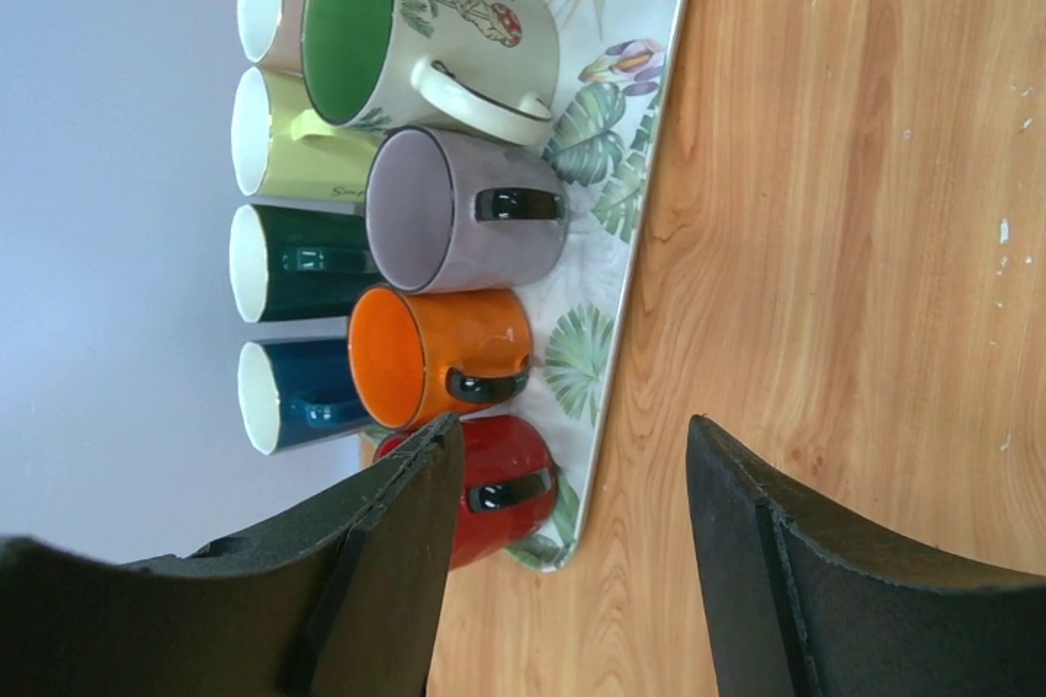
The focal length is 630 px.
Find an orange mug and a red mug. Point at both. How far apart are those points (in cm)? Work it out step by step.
Orange mug: at (442, 347), depth ≈ 34.6 cm
Red mug: at (506, 504), depth ≈ 33.5 cm
Gap in the image plane ≈ 9.1 cm
Depth gap = 34.6 - 33.5 = 1.1 cm
Total distance = √(gap in the image plane² + depth gap²) = √(9.1² + 1.1²) = 9.2 cm
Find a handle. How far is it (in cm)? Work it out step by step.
Location: (519, 124)
Opposite edges: (411, 79), (551, 128)
Span in pixels = √((551 - 411)² + (128 - 79)²) = 148 px
True span ≈ 7.2 cm
Distance = focal length · true span / span in pixels = 630 · 7.2 / 148 = 30.6 cm
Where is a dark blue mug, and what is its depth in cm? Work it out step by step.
Location: (299, 405)
Opposite edges: (287, 340), (313, 441)
Span in pixels = √((313 - 287)² + (441 - 340)²) = 104 px
True span ≈ 7.3 cm
Distance = focal length · true span / span in pixels = 630 · 7.3 / 104 = 44.2 cm
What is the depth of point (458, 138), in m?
0.32
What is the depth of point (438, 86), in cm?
29.6
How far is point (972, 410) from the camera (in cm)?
24.2
